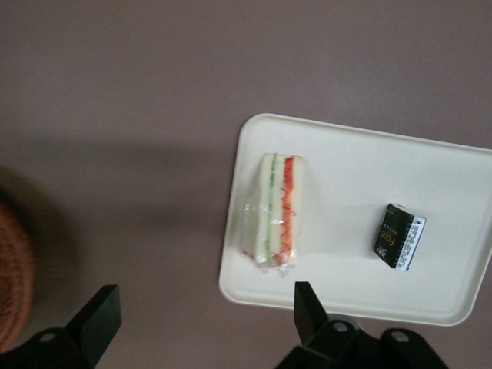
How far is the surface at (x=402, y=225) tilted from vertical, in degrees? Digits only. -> 4
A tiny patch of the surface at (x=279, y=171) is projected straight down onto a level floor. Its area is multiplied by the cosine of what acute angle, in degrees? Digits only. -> 50
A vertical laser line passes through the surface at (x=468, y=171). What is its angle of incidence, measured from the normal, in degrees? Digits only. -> 1
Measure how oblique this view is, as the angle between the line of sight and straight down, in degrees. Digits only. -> 11
